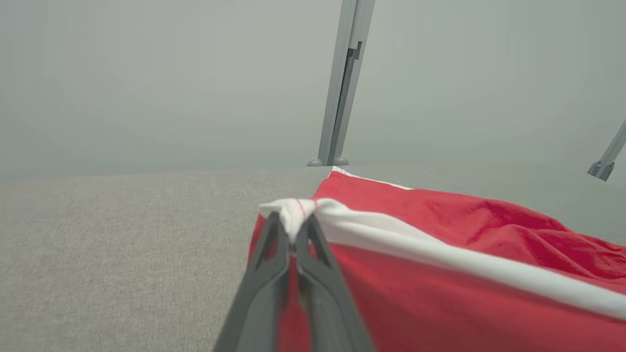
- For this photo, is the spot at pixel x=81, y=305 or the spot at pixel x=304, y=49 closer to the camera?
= spot at pixel x=81, y=305
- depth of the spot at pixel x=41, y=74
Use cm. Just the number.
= 51.5
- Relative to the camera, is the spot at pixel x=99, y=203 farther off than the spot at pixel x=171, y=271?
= Yes
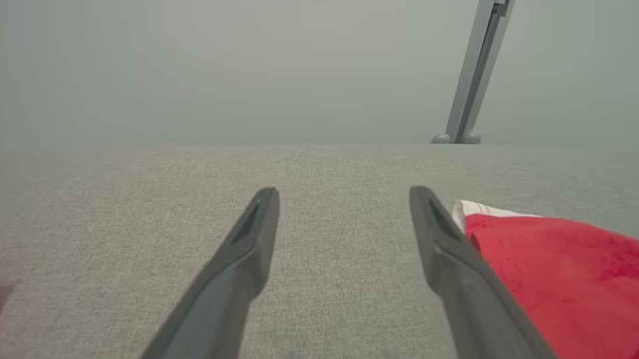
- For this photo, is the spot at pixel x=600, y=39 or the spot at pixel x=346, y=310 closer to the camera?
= spot at pixel x=346, y=310
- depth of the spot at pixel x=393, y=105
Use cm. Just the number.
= 63.1
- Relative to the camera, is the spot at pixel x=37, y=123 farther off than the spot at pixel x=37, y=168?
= Yes
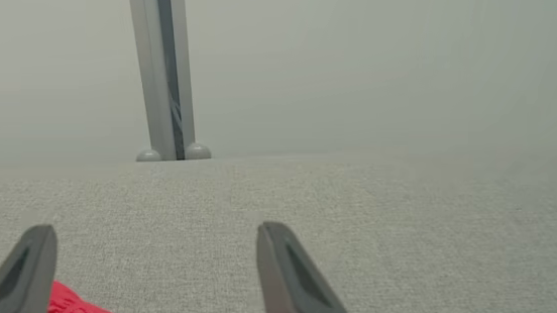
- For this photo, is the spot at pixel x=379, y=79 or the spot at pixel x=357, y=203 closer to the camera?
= spot at pixel x=357, y=203
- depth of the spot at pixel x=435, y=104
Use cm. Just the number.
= 75.1
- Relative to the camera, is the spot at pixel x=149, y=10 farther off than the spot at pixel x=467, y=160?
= Yes
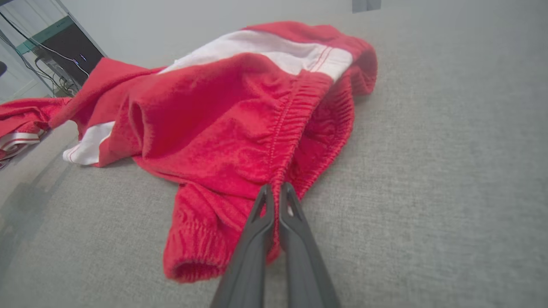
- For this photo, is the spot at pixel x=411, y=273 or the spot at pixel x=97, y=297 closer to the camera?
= spot at pixel x=411, y=273
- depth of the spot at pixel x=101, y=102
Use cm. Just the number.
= 18.6
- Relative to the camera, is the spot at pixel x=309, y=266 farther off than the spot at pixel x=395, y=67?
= No
